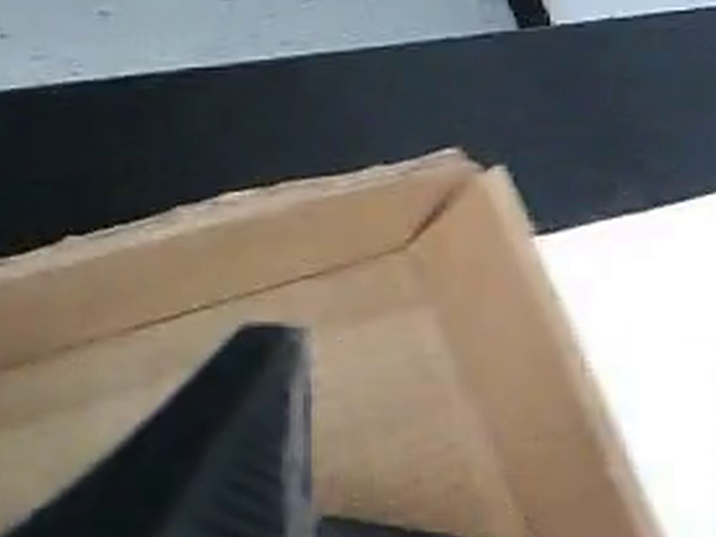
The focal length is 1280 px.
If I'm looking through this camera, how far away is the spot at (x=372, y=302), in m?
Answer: 0.311m
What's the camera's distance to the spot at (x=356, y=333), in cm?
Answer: 30.8cm
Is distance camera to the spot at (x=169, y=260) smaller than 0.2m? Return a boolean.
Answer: false
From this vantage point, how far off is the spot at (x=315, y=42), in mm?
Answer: 1183mm
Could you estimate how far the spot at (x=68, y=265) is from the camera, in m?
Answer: 0.257m
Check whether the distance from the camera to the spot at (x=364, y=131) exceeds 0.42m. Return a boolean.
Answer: false
